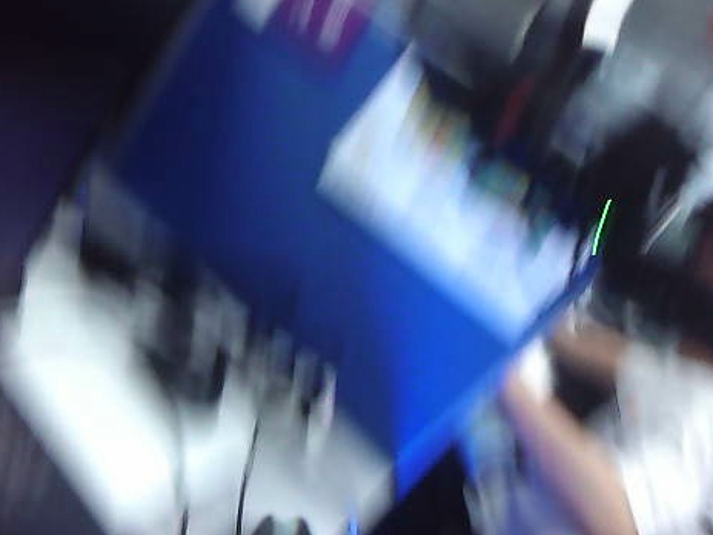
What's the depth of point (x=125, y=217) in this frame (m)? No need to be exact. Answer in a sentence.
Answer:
Point (x=125, y=217) appears at a camera distance of 0.76 m.
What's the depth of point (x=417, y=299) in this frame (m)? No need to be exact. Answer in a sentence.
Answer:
Point (x=417, y=299) appears at a camera distance of 0.71 m.
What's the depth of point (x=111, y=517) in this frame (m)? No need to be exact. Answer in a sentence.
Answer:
Point (x=111, y=517) appears at a camera distance of 0.47 m.
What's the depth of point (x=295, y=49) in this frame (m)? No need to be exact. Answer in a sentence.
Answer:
Point (x=295, y=49) appears at a camera distance of 0.69 m.
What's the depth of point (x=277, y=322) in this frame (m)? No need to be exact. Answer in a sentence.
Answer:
Point (x=277, y=322) appears at a camera distance of 0.76 m.
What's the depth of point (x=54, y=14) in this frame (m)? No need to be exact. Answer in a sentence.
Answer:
Point (x=54, y=14) appears at a camera distance of 0.53 m.
